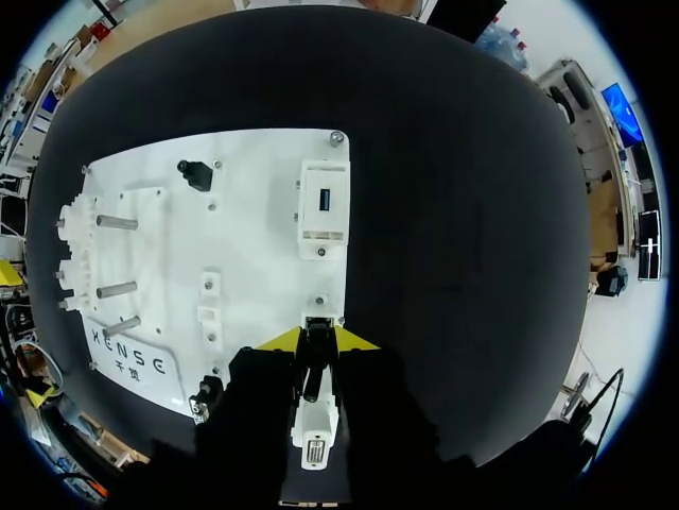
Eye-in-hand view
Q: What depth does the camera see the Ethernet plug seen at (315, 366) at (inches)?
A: 3.5 inches
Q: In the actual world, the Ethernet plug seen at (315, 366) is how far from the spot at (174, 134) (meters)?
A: 0.208 meters
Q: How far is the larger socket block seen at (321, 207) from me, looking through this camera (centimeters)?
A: 12.6 centimeters
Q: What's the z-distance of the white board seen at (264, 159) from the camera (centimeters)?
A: 14.4 centimeters
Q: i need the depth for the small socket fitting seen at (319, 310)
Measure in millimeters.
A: 138 millimeters
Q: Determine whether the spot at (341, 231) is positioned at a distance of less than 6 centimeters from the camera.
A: No
